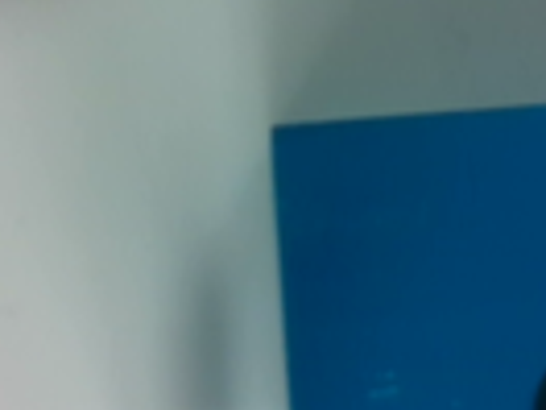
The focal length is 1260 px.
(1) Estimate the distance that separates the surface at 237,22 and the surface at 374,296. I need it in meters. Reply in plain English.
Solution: Best guess: 0.047m.
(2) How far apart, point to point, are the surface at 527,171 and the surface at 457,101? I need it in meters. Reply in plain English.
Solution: About 0.031m.
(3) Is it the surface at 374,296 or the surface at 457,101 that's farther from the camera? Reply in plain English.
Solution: the surface at 457,101
